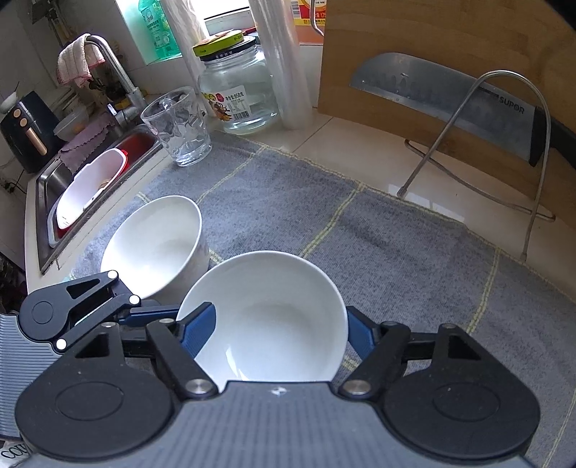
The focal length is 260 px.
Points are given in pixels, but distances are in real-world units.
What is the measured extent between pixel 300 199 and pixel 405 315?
0.154 m

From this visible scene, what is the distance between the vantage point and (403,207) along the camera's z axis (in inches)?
9.45

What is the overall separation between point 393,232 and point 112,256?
27.0cm

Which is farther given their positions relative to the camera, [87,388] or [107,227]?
[107,227]

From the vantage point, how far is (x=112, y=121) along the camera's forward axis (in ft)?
2.589

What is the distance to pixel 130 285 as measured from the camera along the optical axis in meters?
0.235

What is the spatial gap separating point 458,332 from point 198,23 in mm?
496

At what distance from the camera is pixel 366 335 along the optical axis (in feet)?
0.324

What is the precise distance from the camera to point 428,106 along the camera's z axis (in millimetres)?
183

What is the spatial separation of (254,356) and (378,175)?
8.82 inches

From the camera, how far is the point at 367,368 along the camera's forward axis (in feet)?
0.212

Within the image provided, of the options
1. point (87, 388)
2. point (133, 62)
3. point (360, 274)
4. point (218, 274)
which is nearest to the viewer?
point (87, 388)

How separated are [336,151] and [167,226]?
216mm

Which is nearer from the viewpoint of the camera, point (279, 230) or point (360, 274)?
point (360, 274)

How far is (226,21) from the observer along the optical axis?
45.3 cm

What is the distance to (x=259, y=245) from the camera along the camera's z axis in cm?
25.4

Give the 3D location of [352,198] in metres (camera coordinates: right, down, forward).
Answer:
(0.074, -0.047, 0.257)

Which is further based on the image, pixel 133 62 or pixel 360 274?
pixel 133 62

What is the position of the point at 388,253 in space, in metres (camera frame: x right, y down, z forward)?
(0.095, 0.007, 0.218)

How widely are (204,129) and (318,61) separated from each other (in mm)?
191

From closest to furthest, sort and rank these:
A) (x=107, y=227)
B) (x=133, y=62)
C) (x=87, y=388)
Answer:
(x=87, y=388) → (x=107, y=227) → (x=133, y=62)

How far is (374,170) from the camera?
0.278 meters

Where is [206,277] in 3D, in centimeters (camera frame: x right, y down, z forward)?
(-4.4, 2.0, 15.9)
